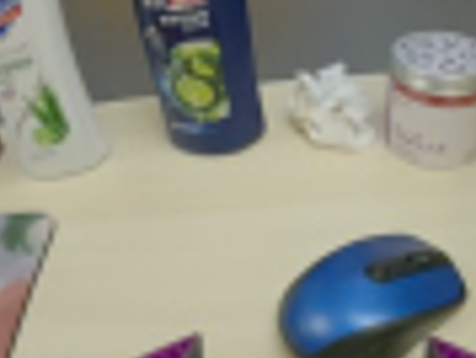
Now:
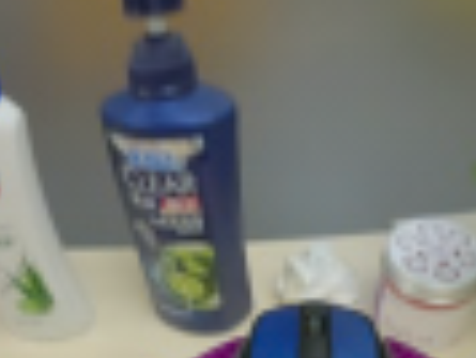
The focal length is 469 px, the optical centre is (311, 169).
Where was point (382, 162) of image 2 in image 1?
[401, 21]
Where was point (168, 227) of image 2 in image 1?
[176, 24]
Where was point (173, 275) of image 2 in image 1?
[182, 79]
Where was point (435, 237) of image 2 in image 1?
[441, 43]
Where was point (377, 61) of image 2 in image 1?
out of view
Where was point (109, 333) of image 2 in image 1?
[123, 164]
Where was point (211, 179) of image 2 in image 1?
out of view
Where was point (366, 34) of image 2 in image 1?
out of view
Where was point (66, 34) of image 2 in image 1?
out of view
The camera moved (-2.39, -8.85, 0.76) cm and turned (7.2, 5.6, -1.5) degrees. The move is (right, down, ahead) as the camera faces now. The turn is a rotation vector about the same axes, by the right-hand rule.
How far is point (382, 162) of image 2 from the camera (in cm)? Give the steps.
Same point in image 1: (401, 21)
Lens distortion: too large to triangulate
Depth: about 49.5 cm
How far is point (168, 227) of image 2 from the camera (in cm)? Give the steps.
Same point in image 1: (176, 24)
Lens distortion: too large to triangulate
Depth: about 25.6 cm
